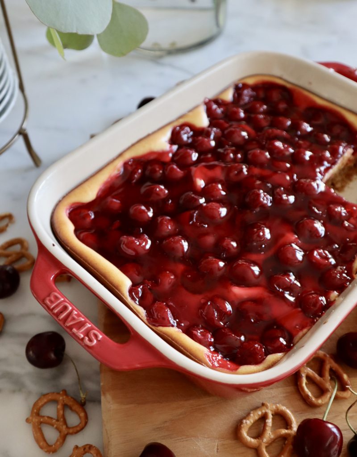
What distance separates the dish handle near (83,326) from the camera?
1) 33.8 cm
2) 67.4 cm
3) 24.0 cm
4) 47.7 cm
4
Please check if the fresh dark cherry near (45,350)'s width goes beyond 5.3 cm.
1) Yes
2) No
2
Give the depth of the fresh dark cherry near (45,350) relative to the camera.
1) 24.9 cm
2) 52.7 cm
2
